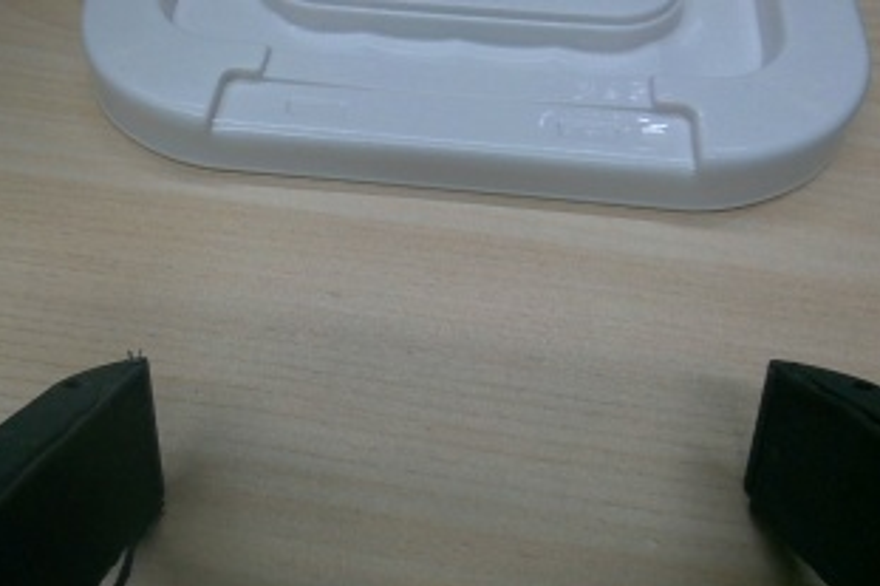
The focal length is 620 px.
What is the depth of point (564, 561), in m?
0.093
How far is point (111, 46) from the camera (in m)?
0.128
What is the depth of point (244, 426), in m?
0.103
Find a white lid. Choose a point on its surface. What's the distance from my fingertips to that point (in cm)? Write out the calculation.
Where the fingertips would meet: at (443, 375), depth ≈ 11.2 cm
White lid: at (640, 103), depth ≈ 12.3 cm
Forward = object depth − fingertip depth = 12.3 − 11.2 = 1.1 cm
Right of the fingertips ≈ 4.1 cm
Down from the fingertips ≈ -5.4 cm
Straight-line distance = √(forward² + right² + down²) = √(1.1² + 4.1² + (-5.4)²) = 6.9 cm
